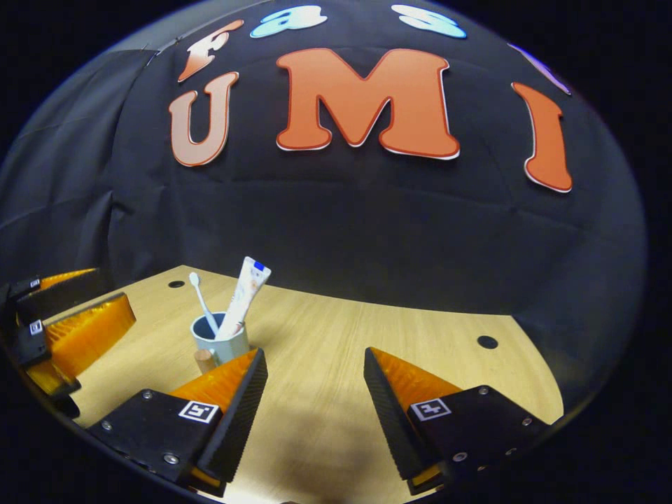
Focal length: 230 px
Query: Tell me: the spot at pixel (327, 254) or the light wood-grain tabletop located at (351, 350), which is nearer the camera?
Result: The light wood-grain tabletop located at (351, 350)
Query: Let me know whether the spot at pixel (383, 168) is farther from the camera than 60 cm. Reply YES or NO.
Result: NO
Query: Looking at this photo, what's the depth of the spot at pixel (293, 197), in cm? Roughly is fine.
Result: 46 cm
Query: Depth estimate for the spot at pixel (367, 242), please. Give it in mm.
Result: 461 mm
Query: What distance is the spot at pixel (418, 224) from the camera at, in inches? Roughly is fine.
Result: 16 in
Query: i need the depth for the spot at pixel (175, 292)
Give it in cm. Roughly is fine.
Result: 54 cm
